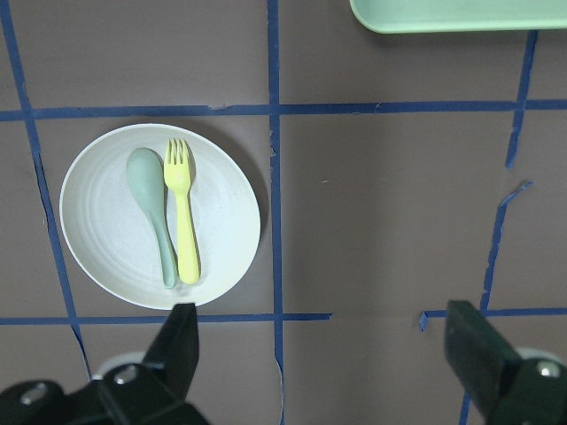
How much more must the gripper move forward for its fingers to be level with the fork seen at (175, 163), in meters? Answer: Something like 0.25 m.
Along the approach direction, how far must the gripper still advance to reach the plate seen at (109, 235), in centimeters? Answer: Estimated 27 cm.
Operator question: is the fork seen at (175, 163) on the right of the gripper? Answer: No.
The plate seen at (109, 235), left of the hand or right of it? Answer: left
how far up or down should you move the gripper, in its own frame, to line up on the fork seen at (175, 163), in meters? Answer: The up/down move of the end effector in its own frame that lines it up with the fork seen at (175, 163) is 0.03 m up.
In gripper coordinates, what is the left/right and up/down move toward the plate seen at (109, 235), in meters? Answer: The gripper should go 0.21 m left and 0.04 m down.
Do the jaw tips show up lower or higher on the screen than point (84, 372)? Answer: The jaw tips are higher in the picture.
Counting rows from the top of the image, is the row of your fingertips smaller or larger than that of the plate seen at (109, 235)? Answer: The row number is larger for the fingertips.
